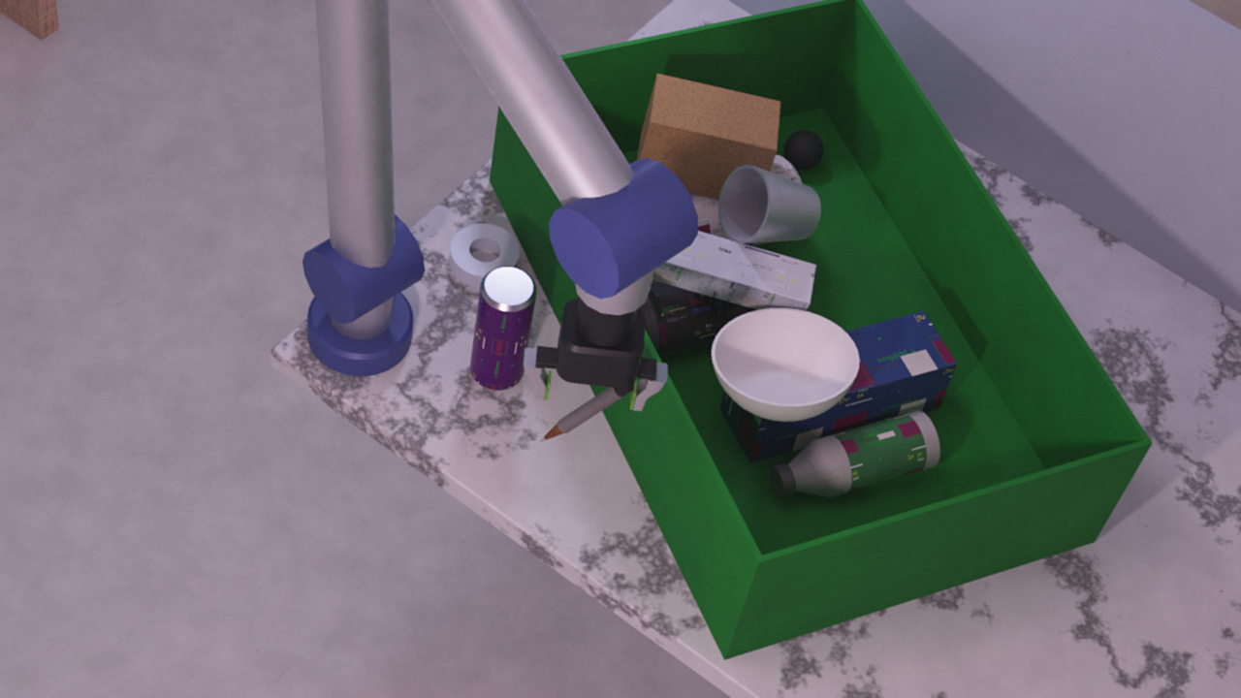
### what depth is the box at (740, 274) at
6.7 ft

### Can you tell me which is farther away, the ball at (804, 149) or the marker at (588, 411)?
the ball

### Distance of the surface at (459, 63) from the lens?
10.7 ft

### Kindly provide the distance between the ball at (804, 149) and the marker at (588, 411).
1.9 ft

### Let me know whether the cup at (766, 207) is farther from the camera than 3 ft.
yes

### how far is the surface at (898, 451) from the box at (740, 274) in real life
0.7 ft

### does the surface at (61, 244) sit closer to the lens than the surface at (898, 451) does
no

